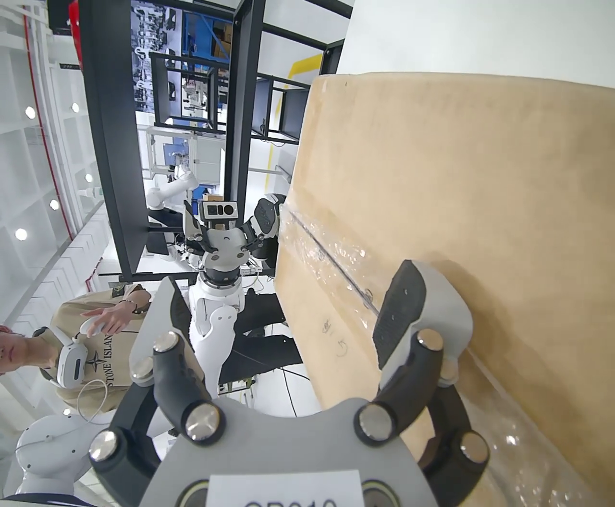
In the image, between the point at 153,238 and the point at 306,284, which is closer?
the point at 306,284

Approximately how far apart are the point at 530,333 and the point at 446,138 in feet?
0.253

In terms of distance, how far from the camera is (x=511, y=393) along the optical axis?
0.076 metres

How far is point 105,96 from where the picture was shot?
1.583 ft

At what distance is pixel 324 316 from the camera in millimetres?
201

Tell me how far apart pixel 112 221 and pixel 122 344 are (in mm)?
556

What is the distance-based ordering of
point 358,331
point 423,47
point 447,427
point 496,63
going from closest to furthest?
1. point 447,427
2. point 358,331
3. point 496,63
4. point 423,47

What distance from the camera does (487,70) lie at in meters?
0.202

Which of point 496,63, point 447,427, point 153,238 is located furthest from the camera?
point 153,238

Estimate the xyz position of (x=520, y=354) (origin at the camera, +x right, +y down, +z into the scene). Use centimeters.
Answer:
(7.5, 3.4, 7.3)

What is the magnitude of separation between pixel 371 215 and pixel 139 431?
13.6cm

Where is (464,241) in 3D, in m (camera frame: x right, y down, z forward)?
(0.065, -0.005, 0.089)

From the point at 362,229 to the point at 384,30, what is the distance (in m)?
0.378

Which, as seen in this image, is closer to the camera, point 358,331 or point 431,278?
point 431,278

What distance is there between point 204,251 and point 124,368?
804mm

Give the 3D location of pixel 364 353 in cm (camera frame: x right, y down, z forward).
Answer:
(4.3, 6.6, 15.3)

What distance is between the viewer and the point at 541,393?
0.221 ft

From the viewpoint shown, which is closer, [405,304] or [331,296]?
[405,304]

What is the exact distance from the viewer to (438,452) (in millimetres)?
62

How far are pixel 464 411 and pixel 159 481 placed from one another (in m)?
0.085

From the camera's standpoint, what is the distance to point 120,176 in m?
0.589

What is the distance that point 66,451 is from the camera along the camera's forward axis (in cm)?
35.7

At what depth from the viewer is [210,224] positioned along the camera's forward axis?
0.401 m
